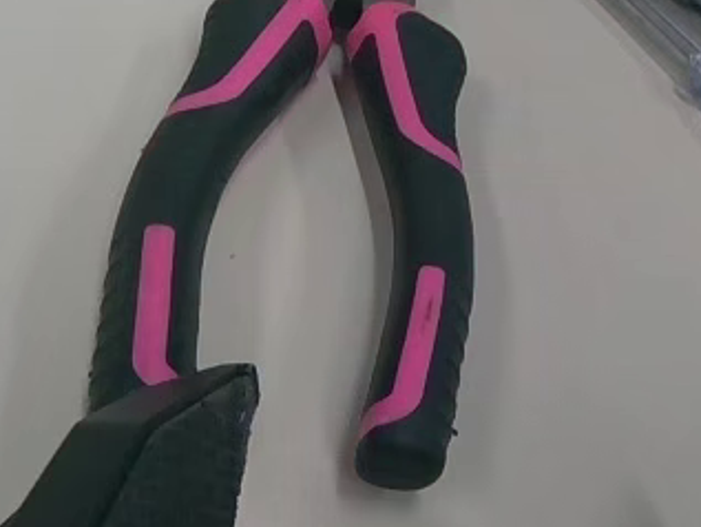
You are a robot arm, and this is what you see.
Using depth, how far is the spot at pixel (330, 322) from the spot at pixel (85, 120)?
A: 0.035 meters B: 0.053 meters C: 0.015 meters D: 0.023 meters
B

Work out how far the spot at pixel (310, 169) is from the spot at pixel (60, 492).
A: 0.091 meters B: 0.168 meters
A

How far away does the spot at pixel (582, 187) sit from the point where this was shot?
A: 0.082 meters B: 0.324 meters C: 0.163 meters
C

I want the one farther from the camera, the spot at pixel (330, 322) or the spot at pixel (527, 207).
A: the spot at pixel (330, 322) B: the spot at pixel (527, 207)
B

